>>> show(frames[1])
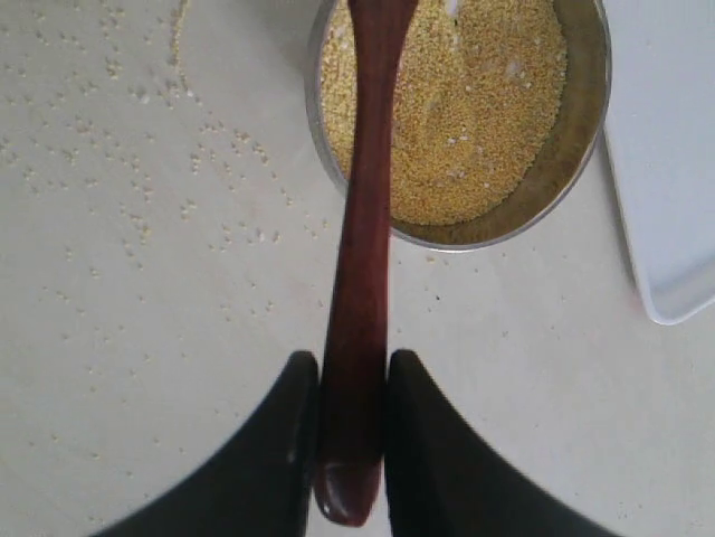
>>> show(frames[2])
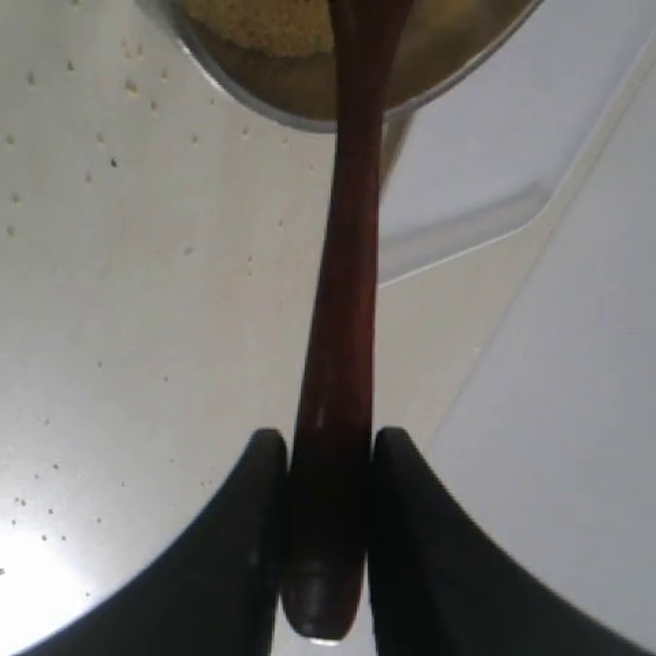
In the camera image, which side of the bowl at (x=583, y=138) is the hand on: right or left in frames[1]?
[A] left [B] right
A
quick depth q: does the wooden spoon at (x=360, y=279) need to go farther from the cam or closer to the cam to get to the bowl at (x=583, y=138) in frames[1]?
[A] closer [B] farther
B
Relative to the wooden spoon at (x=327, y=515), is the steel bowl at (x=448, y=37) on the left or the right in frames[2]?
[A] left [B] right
B
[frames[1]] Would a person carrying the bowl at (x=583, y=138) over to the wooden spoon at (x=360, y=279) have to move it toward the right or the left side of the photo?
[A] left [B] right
A
